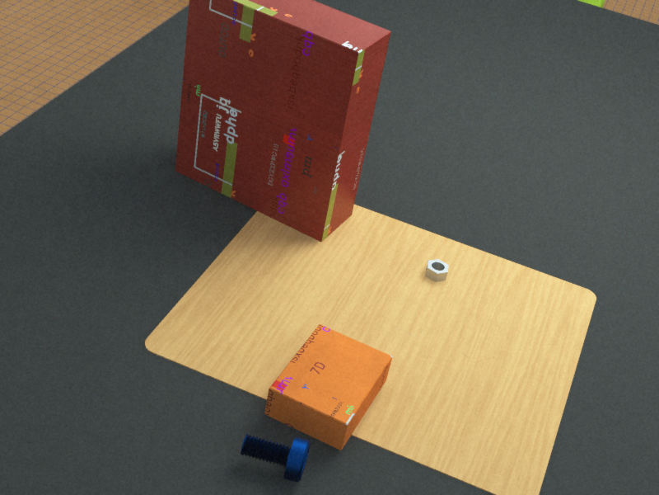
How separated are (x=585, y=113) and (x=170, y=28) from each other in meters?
0.525

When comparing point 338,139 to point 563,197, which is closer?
point 338,139

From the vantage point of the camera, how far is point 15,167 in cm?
97.5

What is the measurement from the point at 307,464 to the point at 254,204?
1.033 ft

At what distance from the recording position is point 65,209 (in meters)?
0.935

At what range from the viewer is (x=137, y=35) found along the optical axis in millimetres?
2982

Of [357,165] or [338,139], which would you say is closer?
[338,139]

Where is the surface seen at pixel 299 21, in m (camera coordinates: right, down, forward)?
(-0.026, -0.192, 0.866)

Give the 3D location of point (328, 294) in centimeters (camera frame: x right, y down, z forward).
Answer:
(-0.1, 4.1, 89.8)

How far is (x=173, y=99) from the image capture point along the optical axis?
44.25 inches

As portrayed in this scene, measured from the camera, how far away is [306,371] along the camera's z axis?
30.48 inches

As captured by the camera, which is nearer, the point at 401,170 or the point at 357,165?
the point at 357,165

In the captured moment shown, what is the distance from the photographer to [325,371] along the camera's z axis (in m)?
0.778

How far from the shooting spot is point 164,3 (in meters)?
3.178

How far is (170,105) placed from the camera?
3.653 feet

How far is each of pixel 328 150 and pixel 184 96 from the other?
0.158 m

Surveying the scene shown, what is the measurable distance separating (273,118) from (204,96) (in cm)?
7.6
